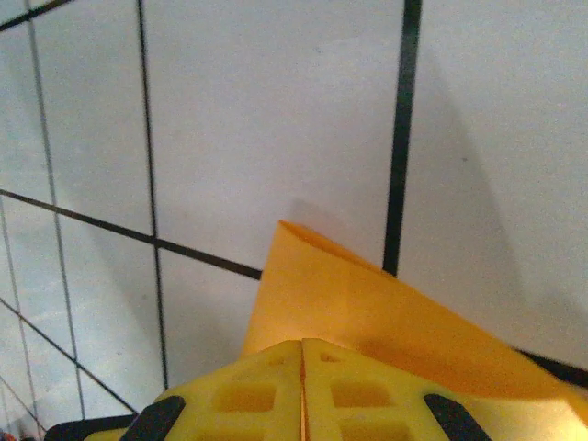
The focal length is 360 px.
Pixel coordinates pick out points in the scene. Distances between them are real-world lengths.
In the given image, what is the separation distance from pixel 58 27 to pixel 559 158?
0.670 ft

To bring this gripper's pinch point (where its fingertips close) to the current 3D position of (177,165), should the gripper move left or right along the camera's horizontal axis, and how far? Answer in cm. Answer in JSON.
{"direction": "left", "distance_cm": 4.4}

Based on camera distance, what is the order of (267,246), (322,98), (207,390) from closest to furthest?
(207,390) < (322,98) < (267,246)

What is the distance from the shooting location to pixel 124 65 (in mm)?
140

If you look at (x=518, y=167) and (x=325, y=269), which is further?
(x=325, y=269)

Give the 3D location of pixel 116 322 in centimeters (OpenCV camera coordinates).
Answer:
(-9.1, 5.0, 18.5)

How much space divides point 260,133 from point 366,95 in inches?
1.34

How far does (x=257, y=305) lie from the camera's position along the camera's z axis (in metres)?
0.116

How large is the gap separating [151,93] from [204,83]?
0.099 ft

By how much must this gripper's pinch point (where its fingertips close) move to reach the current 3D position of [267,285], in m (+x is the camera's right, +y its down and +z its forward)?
(-0.010, -0.016, 0.018)

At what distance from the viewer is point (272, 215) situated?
108 millimetres

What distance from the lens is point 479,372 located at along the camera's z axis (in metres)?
0.079

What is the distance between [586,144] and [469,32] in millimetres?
30

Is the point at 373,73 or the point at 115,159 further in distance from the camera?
the point at 115,159

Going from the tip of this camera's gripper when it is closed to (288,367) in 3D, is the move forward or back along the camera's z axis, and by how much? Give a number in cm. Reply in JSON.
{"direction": "back", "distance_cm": 1.9}

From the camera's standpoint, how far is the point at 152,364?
169 mm

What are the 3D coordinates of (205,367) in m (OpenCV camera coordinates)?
(-0.035, 0.057, 0.143)

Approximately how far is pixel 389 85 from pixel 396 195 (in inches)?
0.97

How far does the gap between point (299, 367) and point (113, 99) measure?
13.5 centimetres

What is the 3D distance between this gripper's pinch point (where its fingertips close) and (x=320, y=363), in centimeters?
1.9

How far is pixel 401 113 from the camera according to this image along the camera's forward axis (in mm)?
80

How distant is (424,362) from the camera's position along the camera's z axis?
8.6 centimetres

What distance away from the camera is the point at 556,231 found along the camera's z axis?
67 mm

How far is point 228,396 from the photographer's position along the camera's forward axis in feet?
0.230

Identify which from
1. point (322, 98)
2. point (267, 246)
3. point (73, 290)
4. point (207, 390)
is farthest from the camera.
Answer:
point (73, 290)

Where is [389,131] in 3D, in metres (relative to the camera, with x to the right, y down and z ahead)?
(0.022, -0.021, 0.083)
